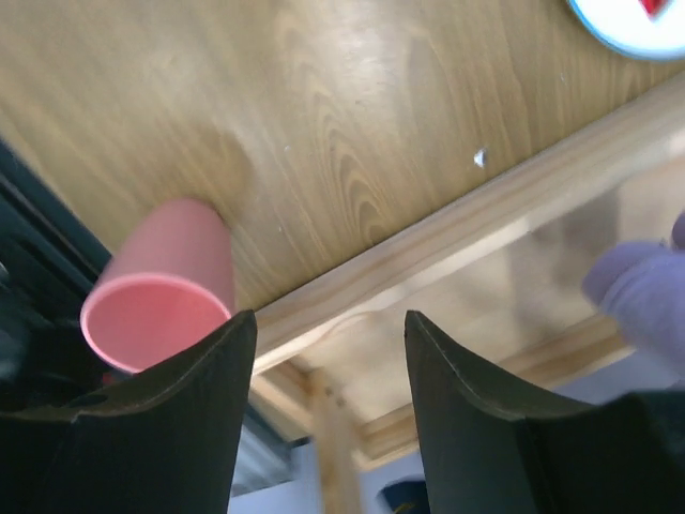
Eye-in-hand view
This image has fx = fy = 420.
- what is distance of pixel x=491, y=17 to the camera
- ~25.6 centimetres
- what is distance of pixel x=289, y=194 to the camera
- ~30.9 centimetres
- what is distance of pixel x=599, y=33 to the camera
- ~25.1 centimetres
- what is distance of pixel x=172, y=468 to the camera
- ~7.8 centimetres
